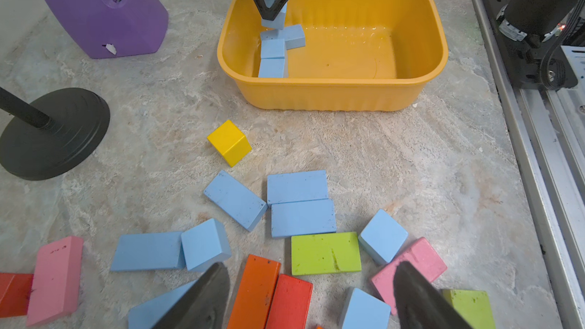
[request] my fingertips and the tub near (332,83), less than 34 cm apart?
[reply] Yes
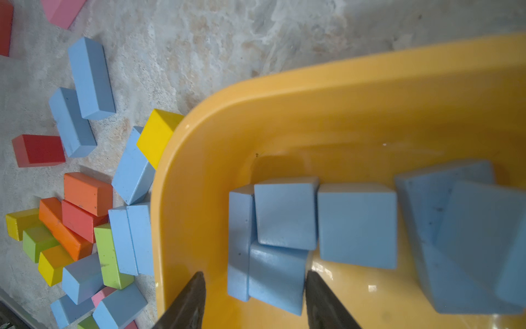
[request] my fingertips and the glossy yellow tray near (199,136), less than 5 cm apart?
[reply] No
